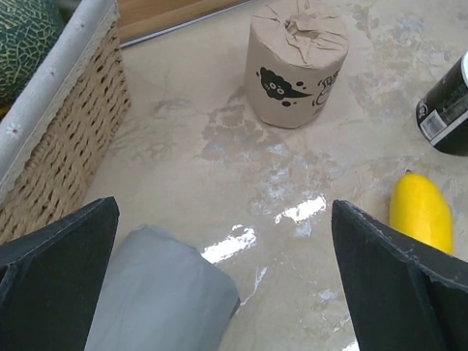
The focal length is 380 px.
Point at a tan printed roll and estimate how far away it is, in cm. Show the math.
Location: (299, 43)
Edges: (248, 57), (341, 68)
Size in pixels = sqrt((341 - 248)^2 + (68 - 57)^2) = 94 px
Actual size ≈ 10.1 cm
Depth = focal length * actual size / size in pixels = 380 * 10.1 / 94 = 40.8 cm
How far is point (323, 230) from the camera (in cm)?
41.2
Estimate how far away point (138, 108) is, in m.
0.454
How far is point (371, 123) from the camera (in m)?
0.492
